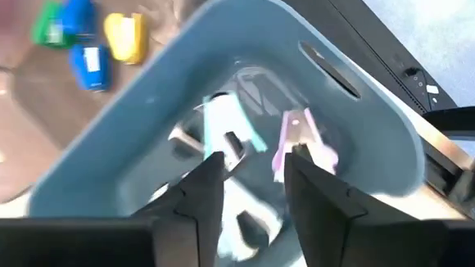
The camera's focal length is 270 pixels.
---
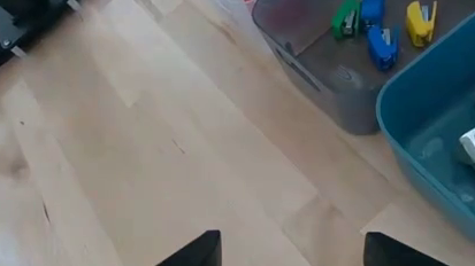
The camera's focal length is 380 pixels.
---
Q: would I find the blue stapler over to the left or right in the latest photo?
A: right
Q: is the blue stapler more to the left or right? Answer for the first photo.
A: left
